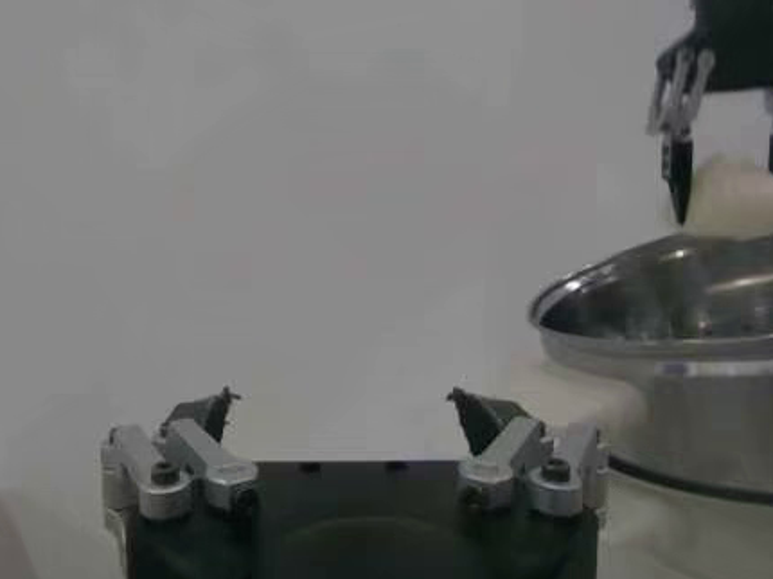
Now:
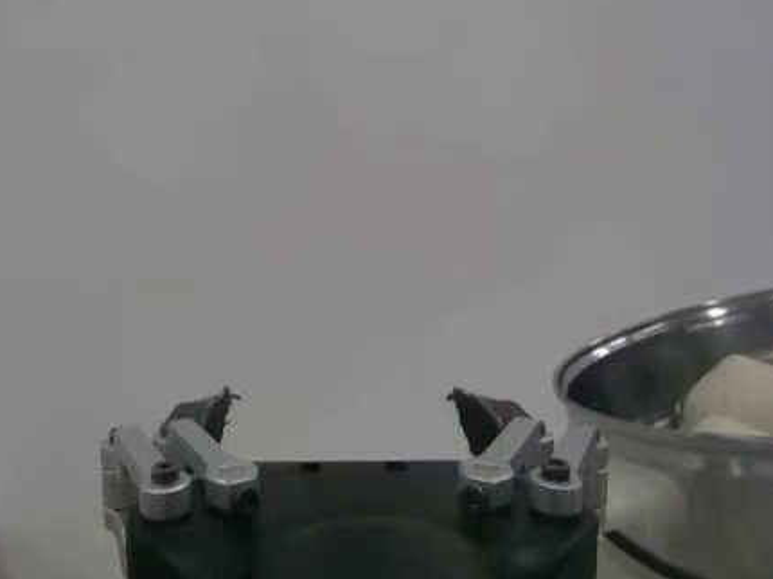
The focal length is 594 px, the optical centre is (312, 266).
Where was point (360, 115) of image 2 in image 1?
[334, 70]
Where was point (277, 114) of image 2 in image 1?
[252, 72]
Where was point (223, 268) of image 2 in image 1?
[207, 228]
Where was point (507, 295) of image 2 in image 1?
[483, 242]
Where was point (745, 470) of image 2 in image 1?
[700, 370]
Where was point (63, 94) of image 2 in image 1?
[35, 59]
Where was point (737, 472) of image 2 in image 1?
[693, 373]
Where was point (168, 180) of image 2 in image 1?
[146, 143]
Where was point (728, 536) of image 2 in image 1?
[686, 431]
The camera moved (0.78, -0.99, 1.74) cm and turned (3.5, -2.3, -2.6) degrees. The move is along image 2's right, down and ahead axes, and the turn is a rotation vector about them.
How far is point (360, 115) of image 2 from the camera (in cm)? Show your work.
In image 1: (334, 70)
Lens distortion: small
With the camera's turn undone = (334, 70) rotated by (-3.5, 2.3, 2.6) degrees = (365, 111)
Parallax in x = 365 - 360 = 5 px, too small to triangulate
Depth ≈ 67.2 cm
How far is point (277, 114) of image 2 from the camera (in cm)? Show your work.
In image 1: (252, 72)
Lens distortion: small
With the camera's turn undone = (252, 72) rotated by (-3.5, 2.3, 2.6) degrees = (285, 110)
Parallax in x = 285 - 277 = 8 px, too small to triangulate
Depth ≈ 67.7 cm
